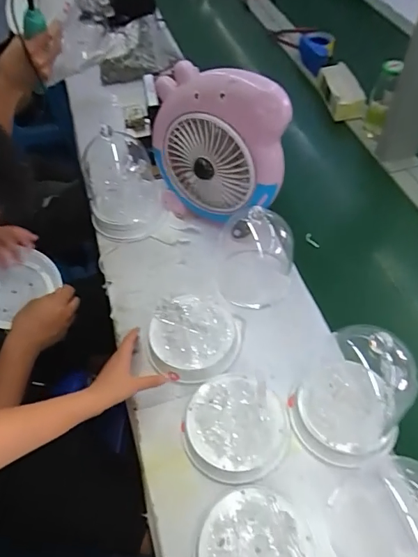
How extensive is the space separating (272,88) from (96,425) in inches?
28.36

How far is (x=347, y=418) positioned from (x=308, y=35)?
1.071 metres

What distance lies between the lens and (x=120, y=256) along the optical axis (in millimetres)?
896

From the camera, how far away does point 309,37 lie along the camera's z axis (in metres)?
1.217

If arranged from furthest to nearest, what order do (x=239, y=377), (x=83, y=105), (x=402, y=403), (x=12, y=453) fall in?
1. (x=83, y=105)
2. (x=239, y=377)
3. (x=402, y=403)
4. (x=12, y=453)

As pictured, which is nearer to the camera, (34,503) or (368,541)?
(368,541)

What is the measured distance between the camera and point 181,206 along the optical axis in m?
0.900

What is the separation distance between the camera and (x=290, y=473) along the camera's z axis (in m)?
0.613

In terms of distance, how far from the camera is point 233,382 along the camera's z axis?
0.648 metres

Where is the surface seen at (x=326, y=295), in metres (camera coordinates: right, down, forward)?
(0.344, 0.050, 1.291)

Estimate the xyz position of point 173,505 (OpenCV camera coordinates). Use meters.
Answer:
(-0.049, 0.310, 0.602)

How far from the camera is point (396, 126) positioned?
92.0 cm

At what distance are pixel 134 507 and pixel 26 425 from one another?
478mm

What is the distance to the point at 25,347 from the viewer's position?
724 millimetres

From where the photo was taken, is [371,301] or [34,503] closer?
[34,503]

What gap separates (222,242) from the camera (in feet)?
2.818

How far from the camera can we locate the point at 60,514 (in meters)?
0.857

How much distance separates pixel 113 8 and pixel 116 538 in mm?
1663

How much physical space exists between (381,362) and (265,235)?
26.3 centimetres

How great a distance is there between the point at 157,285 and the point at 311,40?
86.5 cm

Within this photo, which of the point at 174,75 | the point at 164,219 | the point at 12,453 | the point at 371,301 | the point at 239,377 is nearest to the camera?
the point at 12,453

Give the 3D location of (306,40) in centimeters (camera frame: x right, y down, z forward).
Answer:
(27.3, -66.4, 123.2)

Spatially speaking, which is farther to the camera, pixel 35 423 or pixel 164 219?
pixel 164 219
